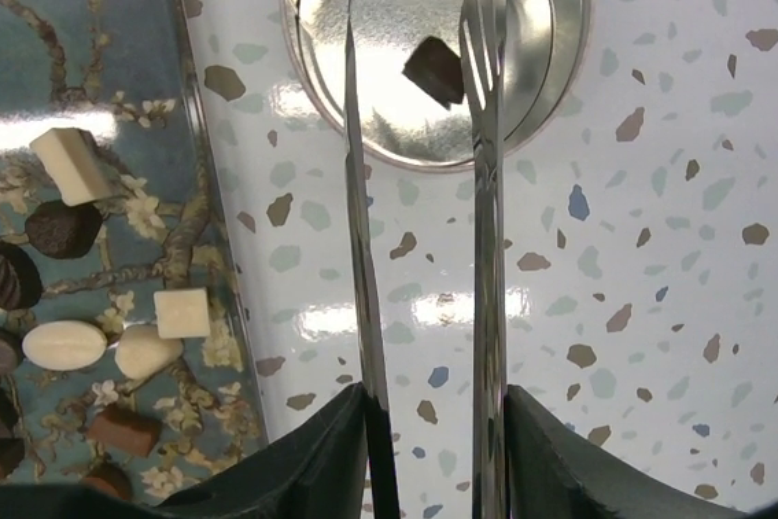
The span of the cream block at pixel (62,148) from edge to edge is 2 centimetres.
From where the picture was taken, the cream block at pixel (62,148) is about 26 centimetres away.
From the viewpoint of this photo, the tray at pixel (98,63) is 27 centimetres away.
